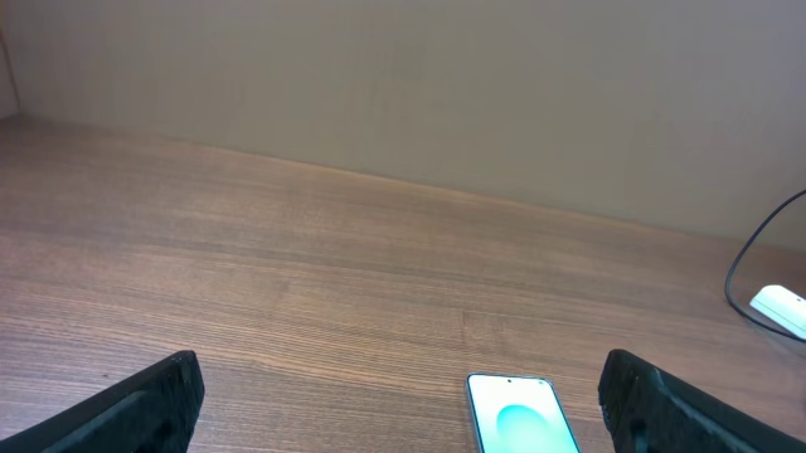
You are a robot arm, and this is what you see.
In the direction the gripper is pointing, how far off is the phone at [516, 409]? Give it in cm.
around 14 cm
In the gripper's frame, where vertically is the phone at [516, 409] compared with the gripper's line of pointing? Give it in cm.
down by 18 cm
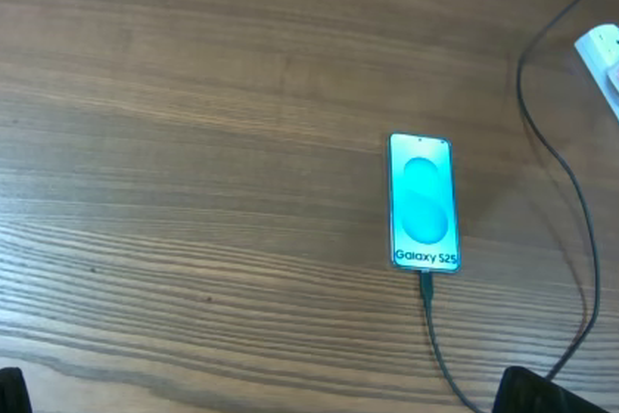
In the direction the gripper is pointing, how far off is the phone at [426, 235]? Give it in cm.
around 35 cm
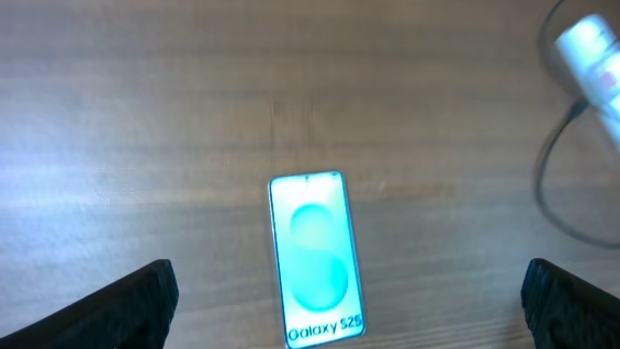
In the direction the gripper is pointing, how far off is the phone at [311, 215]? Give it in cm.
around 20 cm
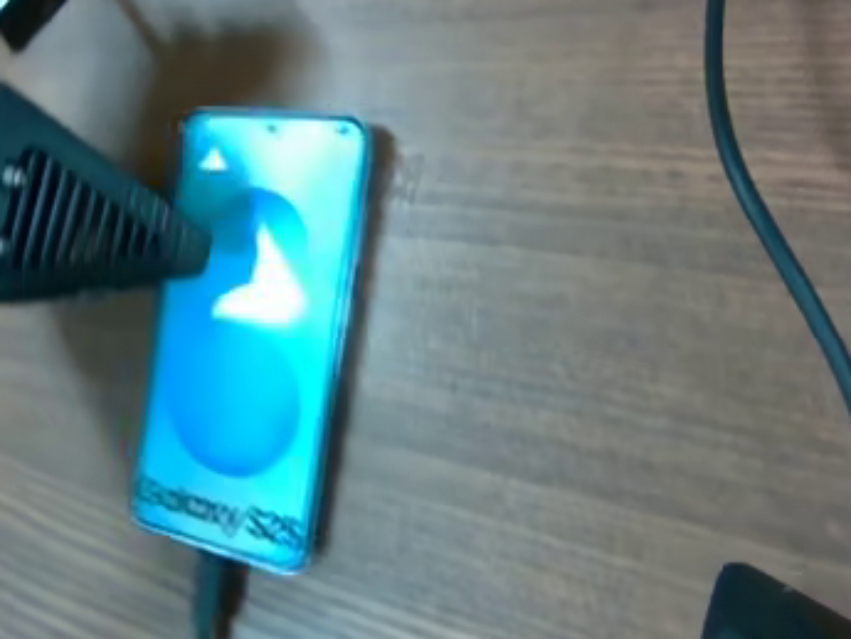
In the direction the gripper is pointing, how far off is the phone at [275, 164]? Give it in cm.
around 19 cm
